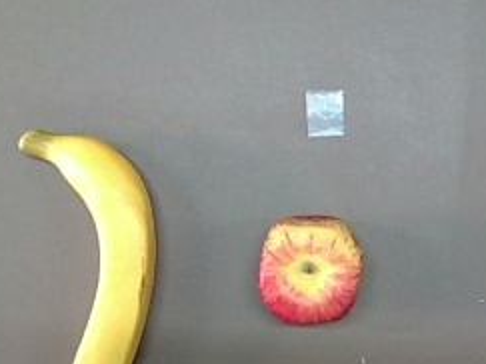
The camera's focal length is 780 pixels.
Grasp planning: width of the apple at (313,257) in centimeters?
Around 6.1 cm across.

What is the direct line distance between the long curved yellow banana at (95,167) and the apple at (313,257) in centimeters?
I'd say 15.2 cm.

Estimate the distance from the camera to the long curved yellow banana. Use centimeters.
49.0 cm, roughly.

